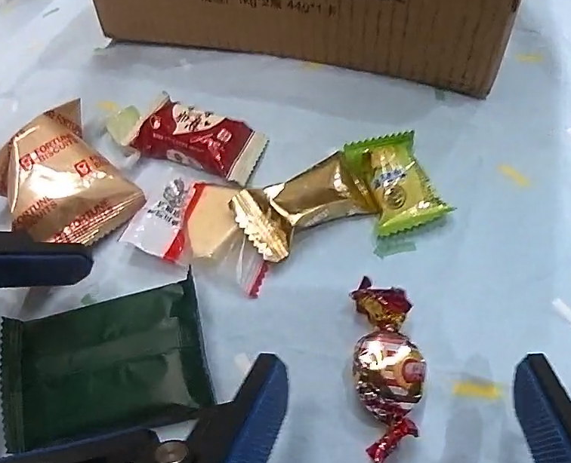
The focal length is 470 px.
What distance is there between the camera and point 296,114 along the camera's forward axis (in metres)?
0.21

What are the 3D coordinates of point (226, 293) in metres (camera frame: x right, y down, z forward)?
(-0.022, 0.023, 0.170)

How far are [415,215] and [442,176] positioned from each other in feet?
0.09

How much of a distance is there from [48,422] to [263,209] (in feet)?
0.38

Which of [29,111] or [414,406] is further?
[29,111]

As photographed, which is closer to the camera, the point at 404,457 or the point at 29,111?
the point at 404,457

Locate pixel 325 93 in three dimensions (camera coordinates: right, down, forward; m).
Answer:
(0.018, -0.067, 0.219)

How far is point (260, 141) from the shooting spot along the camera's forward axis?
20.6 cm

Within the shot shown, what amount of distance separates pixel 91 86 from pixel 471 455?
26.2 cm

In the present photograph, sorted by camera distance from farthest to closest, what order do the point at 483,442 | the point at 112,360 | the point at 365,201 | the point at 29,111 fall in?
1. the point at 29,111
2. the point at 365,201
3. the point at 112,360
4. the point at 483,442

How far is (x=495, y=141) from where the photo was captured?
0.19m

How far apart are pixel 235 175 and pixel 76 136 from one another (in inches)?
2.95

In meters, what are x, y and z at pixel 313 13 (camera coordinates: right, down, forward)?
(0.009, -0.102, 0.202)

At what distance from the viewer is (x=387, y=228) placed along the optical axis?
17.1 centimetres

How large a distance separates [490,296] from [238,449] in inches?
4.41

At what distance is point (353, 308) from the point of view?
0.16 metres

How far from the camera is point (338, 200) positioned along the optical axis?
17.5cm

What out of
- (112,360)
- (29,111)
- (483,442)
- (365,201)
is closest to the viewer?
(483,442)

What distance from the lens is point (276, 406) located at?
11.2 centimetres

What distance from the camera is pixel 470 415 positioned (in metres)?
0.14

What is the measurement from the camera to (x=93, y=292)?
6.98 inches

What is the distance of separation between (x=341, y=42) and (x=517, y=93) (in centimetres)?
9.4

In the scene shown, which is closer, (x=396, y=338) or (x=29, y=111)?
(x=396, y=338)
